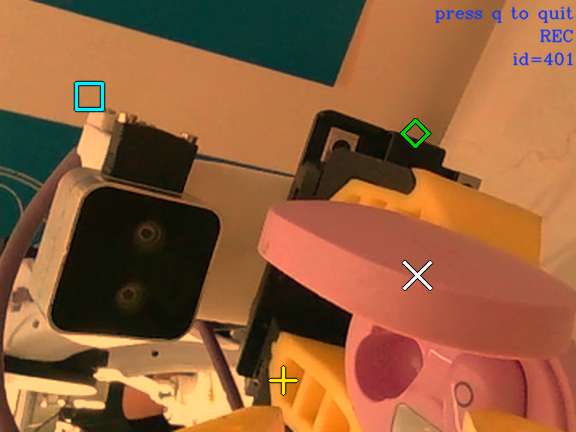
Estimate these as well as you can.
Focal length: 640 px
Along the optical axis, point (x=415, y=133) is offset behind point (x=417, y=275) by 71 centimetres.
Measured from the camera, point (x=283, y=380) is 17 centimetres away.
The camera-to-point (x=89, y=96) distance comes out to 71 centimetres.
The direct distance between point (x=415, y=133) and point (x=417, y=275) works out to 74 centimetres.
